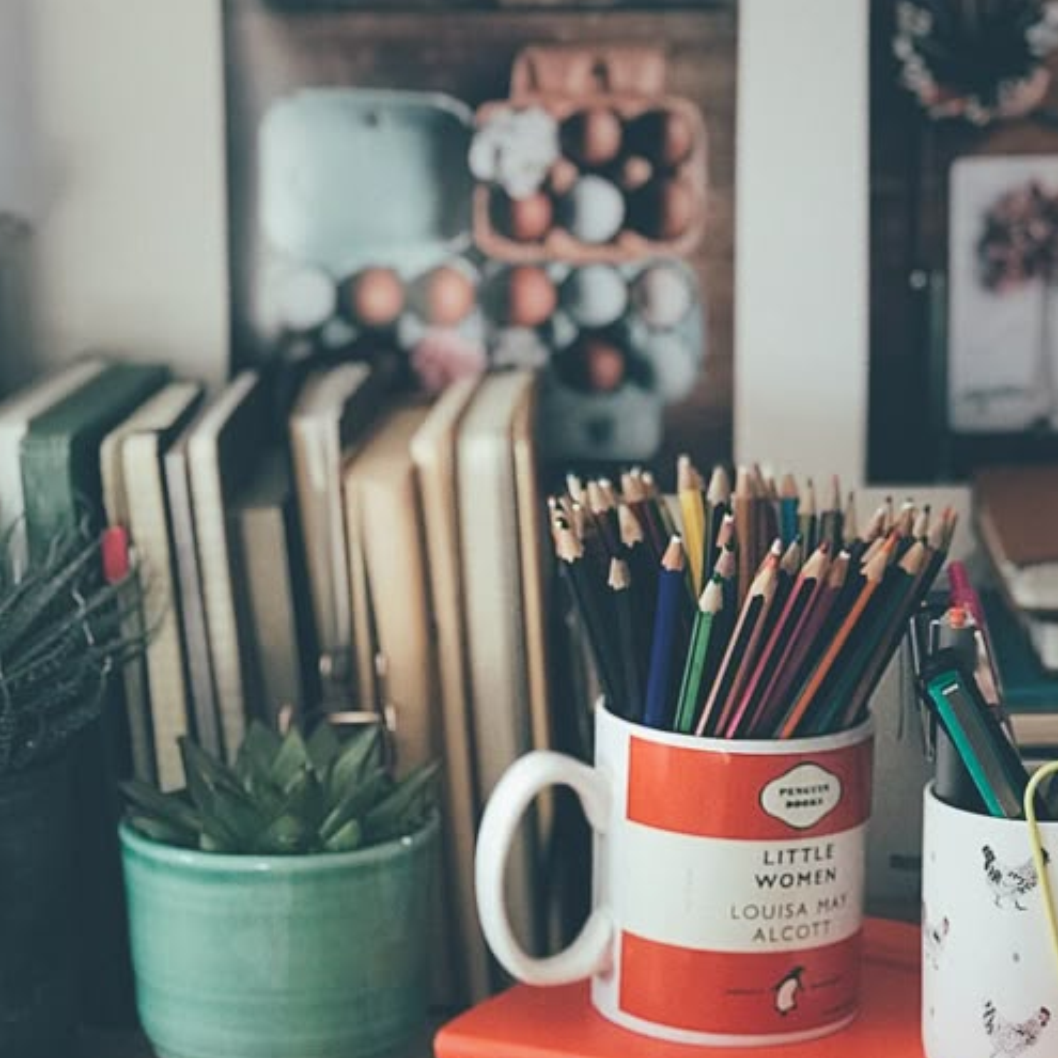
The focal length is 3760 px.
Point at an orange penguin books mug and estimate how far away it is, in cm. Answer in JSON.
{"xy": [702, 881], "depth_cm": 110.4}
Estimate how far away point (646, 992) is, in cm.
111.7
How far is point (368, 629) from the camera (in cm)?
121.8
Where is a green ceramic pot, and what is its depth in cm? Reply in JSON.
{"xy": [281, 979], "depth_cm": 112.3}
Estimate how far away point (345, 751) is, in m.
1.149
